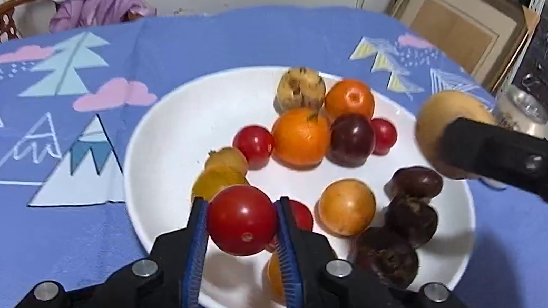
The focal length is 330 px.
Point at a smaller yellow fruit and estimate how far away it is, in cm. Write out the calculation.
Pixel: (228, 157)
Endpoints: (208, 156), (247, 162)
Span in pixels = sqrt((247 - 208)**2 + (162 - 156)**2) = 39 px
Real span ~ 2.7 cm
Distance from the camera = focal length * real span / span in pixels = 330 * 2.7 / 39 = 22.8 cm
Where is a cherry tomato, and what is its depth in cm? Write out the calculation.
Pixel: (240, 214)
Endpoints: (207, 220), (276, 220)
Span in pixels = 276 - 207 = 69 px
Real span ~ 2.5 cm
Distance from the camera = focal length * real span / span in pixels = 330 * 2.5 / 69 = 12.0 cm
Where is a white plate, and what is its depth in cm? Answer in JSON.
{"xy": [199, 117], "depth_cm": 27.1}
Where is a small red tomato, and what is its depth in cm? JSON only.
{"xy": [383, 129], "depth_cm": 25.9}
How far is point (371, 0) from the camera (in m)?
1.369
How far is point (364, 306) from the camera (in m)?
0.063
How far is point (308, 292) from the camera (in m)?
0.073
